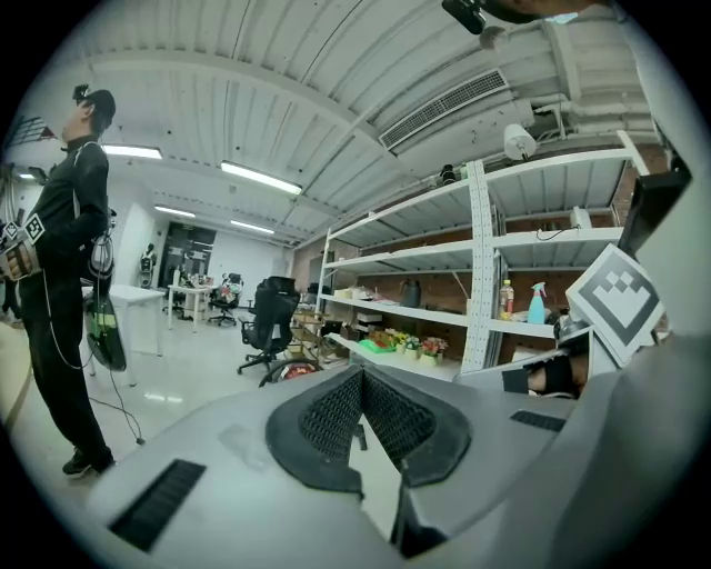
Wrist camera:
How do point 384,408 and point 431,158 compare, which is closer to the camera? point 384,408
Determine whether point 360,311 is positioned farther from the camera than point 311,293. no
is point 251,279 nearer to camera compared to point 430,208 no
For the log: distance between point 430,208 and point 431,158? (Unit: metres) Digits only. 0.71
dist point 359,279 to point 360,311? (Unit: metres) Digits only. 0.51
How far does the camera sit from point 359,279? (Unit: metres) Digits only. 2.64
